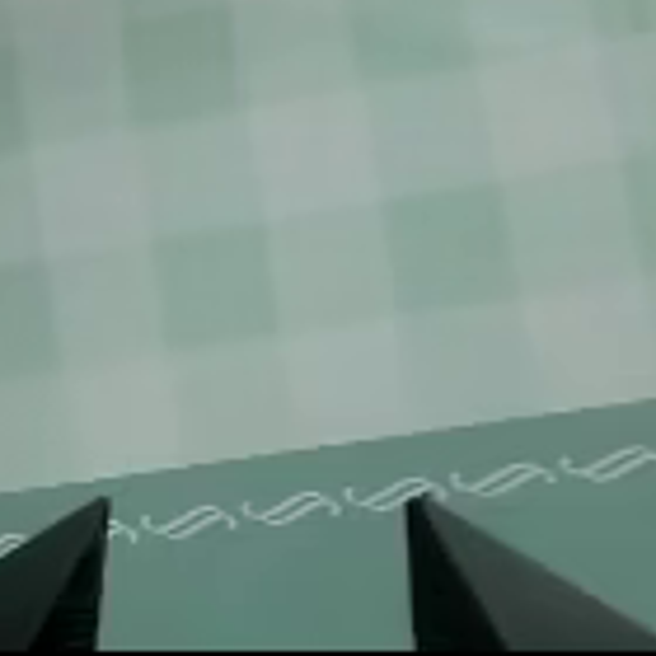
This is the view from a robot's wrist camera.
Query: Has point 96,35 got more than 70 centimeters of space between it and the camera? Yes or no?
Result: No
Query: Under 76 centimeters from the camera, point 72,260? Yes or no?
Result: Yes
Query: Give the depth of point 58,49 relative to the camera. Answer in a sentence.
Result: Along the camera's viewing axis, point 58,49 is 39.2 centimeters out.
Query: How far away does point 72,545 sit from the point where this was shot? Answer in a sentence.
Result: The picture puts point 72,545 at a depth of 16.6 centimeters.
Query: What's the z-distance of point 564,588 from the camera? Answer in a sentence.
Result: Judging by eye, point 564,588 is 15.5 centimeters from the camera.
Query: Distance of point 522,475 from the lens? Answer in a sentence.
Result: The range from the camera to point 522,475 is 36.0 centimeters.
